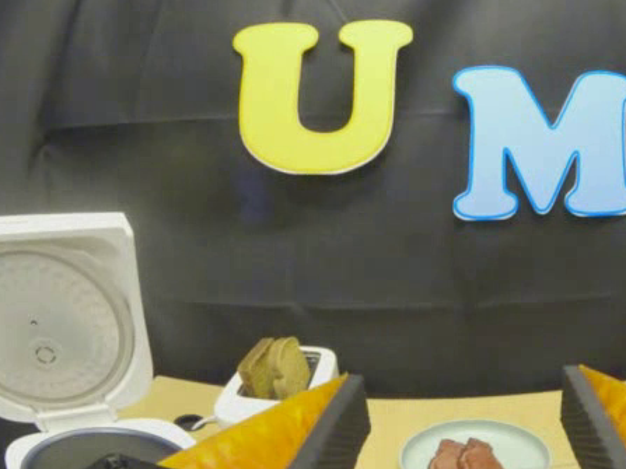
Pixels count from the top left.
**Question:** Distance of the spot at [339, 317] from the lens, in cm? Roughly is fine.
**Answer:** 90 centimetres.

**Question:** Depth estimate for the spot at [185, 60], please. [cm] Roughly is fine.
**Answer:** 90 centimetres.

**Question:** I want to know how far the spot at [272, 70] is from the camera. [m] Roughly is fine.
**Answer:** 0.86 metres.

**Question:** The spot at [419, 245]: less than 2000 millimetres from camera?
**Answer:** Yes.

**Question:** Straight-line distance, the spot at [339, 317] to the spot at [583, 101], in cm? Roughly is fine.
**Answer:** 69 centimetres.

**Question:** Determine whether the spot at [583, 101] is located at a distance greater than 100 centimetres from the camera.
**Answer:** No.

